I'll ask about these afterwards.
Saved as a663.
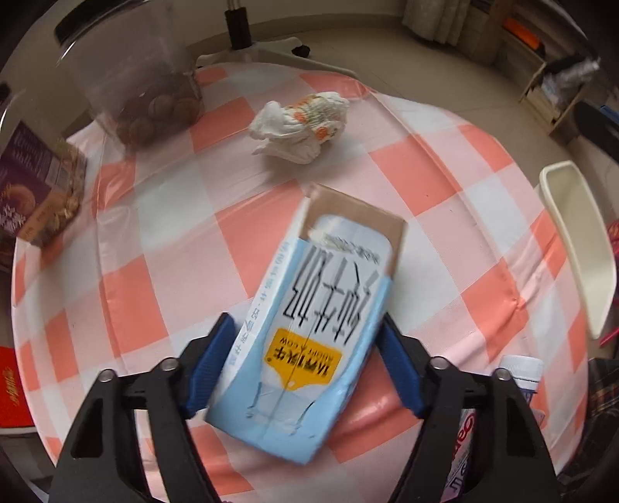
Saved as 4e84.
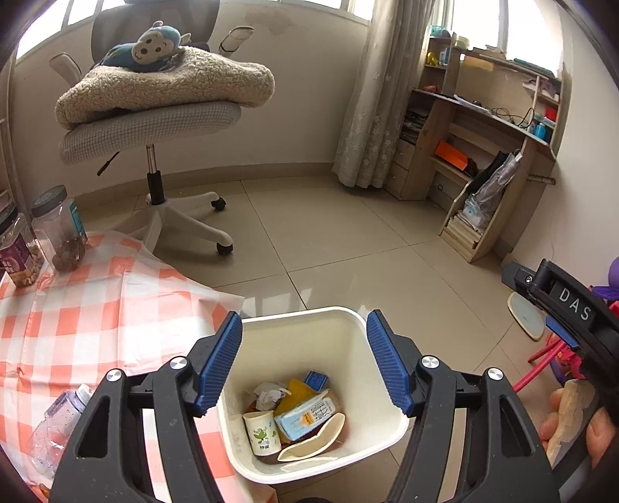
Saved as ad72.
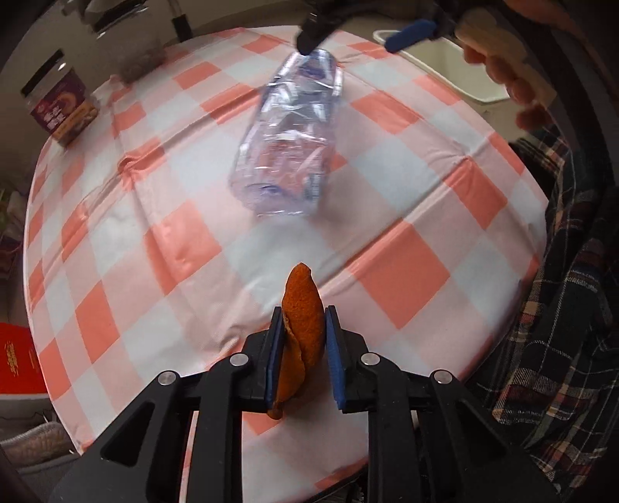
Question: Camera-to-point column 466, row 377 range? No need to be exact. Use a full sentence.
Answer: In this image, the depth of point column 466, row 377 is roughly 12 cm.

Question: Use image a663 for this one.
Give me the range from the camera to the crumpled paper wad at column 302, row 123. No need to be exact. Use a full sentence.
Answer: The z-distance from the camera to the crumpled paper wad at column 302, row 123 is 12 cm.

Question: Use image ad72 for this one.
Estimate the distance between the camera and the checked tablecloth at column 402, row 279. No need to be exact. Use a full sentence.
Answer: The depth of the checked tablecloth at column 402, row 279 is 14 cm.

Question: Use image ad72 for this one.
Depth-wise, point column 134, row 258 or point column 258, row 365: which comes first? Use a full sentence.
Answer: Of point column 134, row 258 and point column 258, row 365, the one in front from the camera's view is point column 258, row 365.

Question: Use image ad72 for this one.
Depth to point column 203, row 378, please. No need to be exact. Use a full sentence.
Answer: Looking through the camera, point column 203, row 378 is about 7 cm away.

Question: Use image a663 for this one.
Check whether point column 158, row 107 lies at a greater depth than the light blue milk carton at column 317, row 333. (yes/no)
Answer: yes

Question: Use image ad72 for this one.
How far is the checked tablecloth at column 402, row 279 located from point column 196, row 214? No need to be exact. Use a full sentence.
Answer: A string stretched from the checked tablecloth at column 402, row 279 to point column 196, row 214 would measure 15 cm.

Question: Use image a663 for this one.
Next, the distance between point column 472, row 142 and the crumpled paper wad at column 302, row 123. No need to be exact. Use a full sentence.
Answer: As the crow flies, point column 472, row 142 to the crumpled paper wad at column 302, row 123 is 16 cm.

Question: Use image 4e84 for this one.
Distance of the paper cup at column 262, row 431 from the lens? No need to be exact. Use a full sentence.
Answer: The depth at the paper cup at column 262, row 431 is 32 cm.

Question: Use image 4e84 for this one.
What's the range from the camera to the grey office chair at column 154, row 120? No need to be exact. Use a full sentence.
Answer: Looking through the camera, the grey office chair at column 154, row 120 is about 35 cm away.

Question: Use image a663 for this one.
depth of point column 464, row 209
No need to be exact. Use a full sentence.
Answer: Point column 464, row 209 sits 14 cm from the camera.

